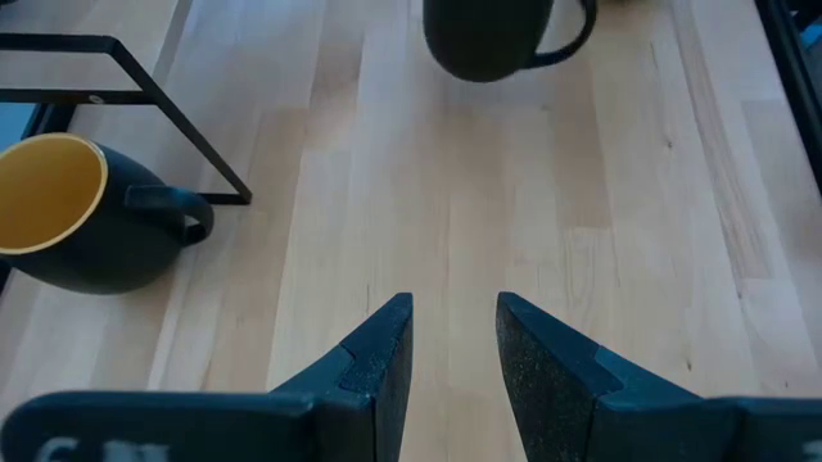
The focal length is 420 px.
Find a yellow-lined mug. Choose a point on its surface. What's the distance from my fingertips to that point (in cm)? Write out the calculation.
Where the fingertips would meet: pixel (453, 307), depth ≈ 11.0 cm
Yellow-lined mug: pixel (95, 232), depth ≈ 26.2 cm
Ahead = object depth − fingertip depth = 26.2 − 11.0 = 15.2 cm
Right of the fingertips ≈ -21.3 cm
Down from the fingertips ≈ -2.0 cm
Distance = √(ahead² + right² + down²) = √(15.2² + (-21.3)² + (-2.0)²) = 26.2 cm
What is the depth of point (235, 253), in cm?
35.7
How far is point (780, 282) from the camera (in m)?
0.336
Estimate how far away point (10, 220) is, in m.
0.276
